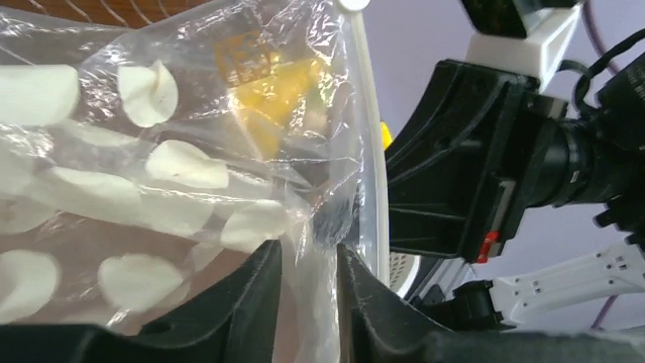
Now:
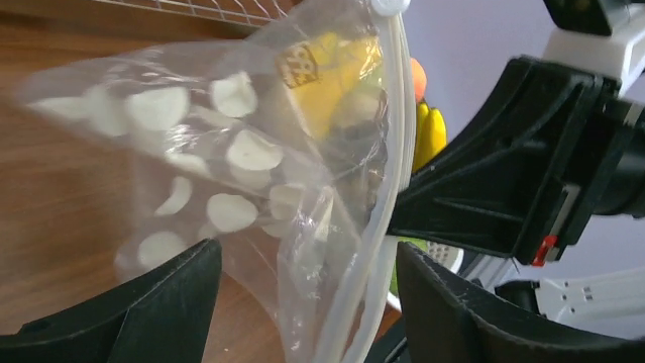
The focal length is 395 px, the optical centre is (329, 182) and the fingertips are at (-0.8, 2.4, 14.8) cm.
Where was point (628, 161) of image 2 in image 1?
[552, 154]
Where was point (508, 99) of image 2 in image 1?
[440, 101]
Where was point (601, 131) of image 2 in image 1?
[528, 127]
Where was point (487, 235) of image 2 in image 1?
[432, 237]
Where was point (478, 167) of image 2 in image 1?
[420, 170]
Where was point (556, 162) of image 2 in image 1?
[491, 159]
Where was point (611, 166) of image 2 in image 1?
[539, 159]
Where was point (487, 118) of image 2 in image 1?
[423, 121]
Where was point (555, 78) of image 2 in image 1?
[484, 78]
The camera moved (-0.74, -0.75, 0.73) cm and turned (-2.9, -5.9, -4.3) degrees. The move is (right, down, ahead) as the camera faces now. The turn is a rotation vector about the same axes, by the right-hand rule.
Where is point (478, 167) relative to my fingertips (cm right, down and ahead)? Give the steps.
Same point in image 1: (420, 170)
Lens distortion: too large to triangulate
Depth by eye ≈ 19.9 cm
Right of the camera = (x - centre x) * depth / focal length = (478 - 329) * 19.9 / 395 = 7.5 cm
Down from the camera = (y - centre y) * depth / focal length = (167 - 182) * 19.9 / 395 = -0.8 cm
From the fingertips = (right, down, depth) - fingertips = (7.5, -0.8, 19.9) - (-0.8, 2.4, 14.8) = (8.3, -3.2, 5.1) cm
Is that point where the fingertips would close? no
